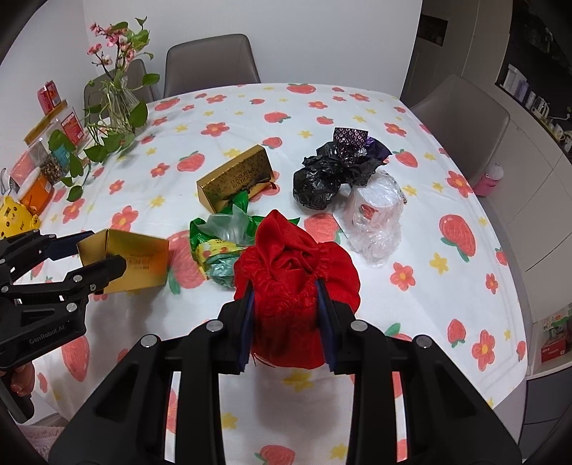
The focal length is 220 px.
Looking at the surface at 143,89 and the crumpled red fabric pouch at pixel 290,286, the camera sits closer to the crumpled red fabric pouch at pixel 290,286.
Of the surface at 169,104 and the surface at 96,218, the lower depth value goes to the surface at 96,218.
In this image, the depth of the surface at 292,121 is roughly fifteen inches.
The camera sees the surface at 451,297 at a depth of eight inches.
The straight-line distance between the surface at 96,218 and the surface at 292,121 is sixteen inches.
Depth-wise, the surface at 143,206 exceeds the surface at 112,256 by six inches.
Between the surface at 143,89 and the crumpled red fabric pouch at pixel 290,286, the distance is forty-three inches.
